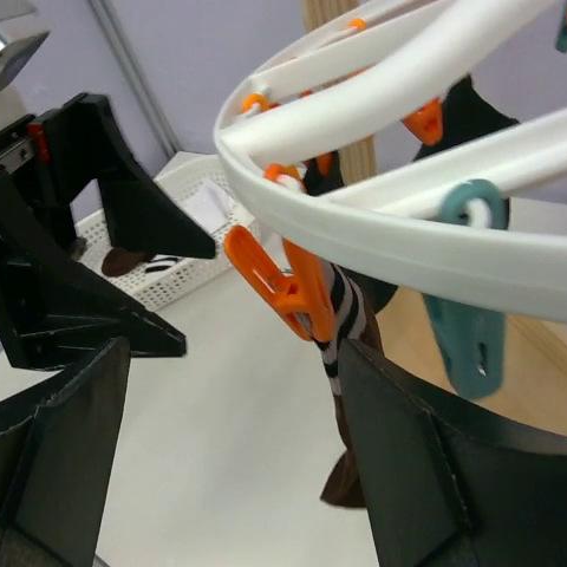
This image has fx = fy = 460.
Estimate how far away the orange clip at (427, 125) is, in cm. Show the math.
Actual size ~ 2.0 cm
Endpoints: (415, 134), (442, 116)
Size in pixels = sqrt((442 - 415)**2 + (134 - 116)**2) = 32 px
Distance from the camera = focal length * actual size / size in pixels = 460 * 2.0 / 32 = 28.8 cm
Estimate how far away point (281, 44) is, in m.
0.707
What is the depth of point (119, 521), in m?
0.568
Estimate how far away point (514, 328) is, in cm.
55.7
